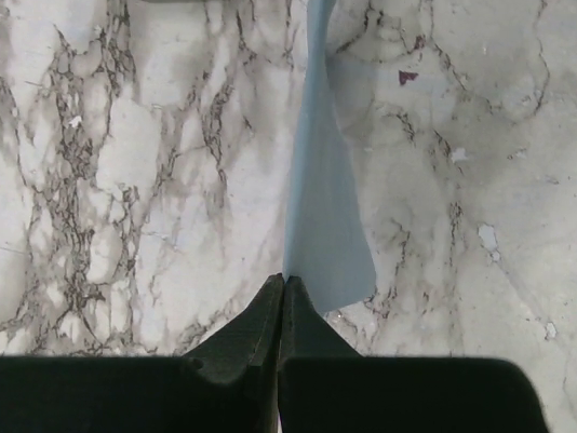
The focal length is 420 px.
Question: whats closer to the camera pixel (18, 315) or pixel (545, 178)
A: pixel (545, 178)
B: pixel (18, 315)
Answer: A: pixel (545, 178)

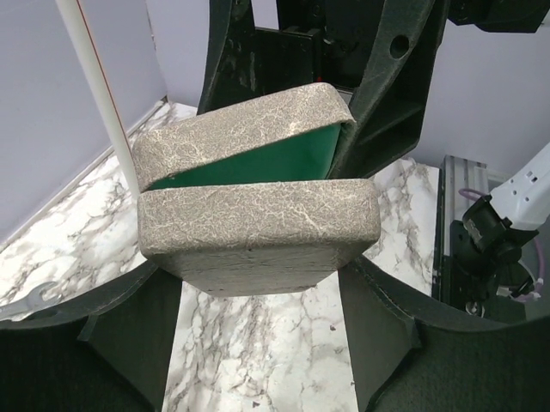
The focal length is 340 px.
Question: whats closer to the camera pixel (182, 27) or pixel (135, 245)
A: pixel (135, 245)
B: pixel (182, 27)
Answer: A: pixel (135, 245)

